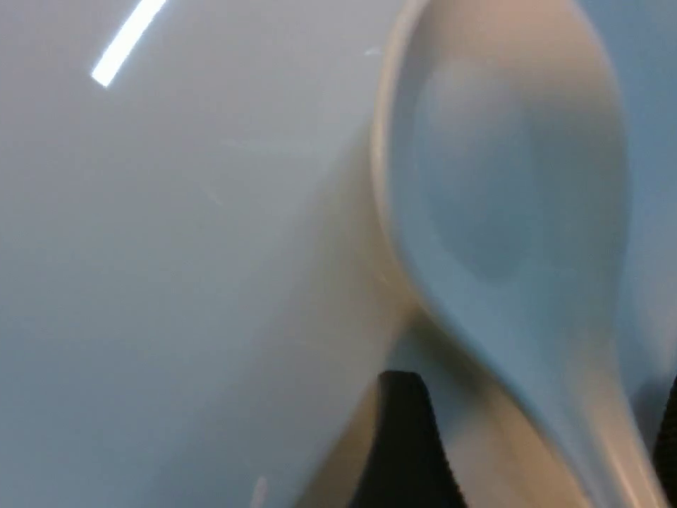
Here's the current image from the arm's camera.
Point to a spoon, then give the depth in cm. (x=507, y=177), 12cm
